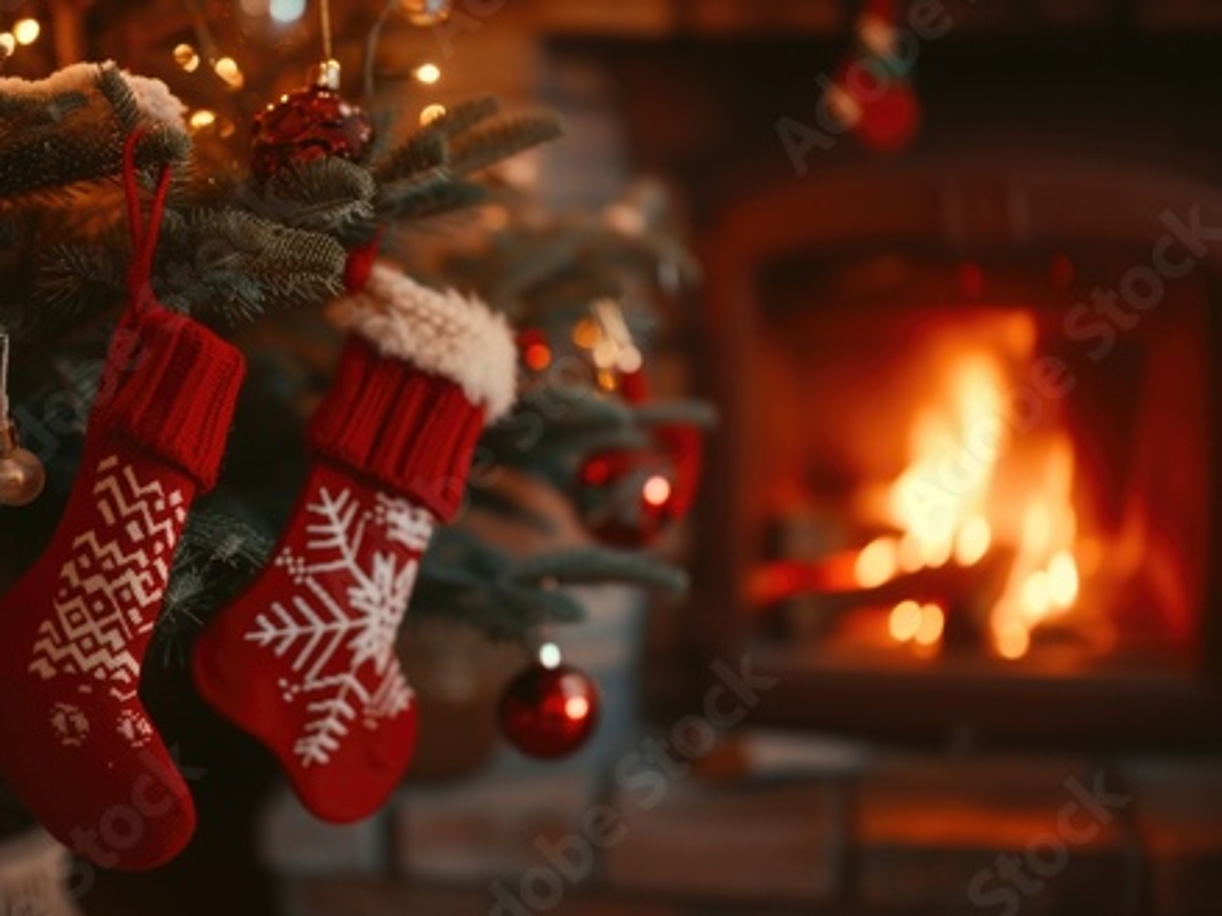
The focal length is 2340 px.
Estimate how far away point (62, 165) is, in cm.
96.7
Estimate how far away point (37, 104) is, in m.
0.96
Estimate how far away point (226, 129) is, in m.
1.13
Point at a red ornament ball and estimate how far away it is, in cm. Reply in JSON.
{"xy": [307, 132], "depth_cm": 103.3}
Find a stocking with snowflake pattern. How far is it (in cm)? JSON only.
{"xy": [107, 588], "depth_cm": 98.7}
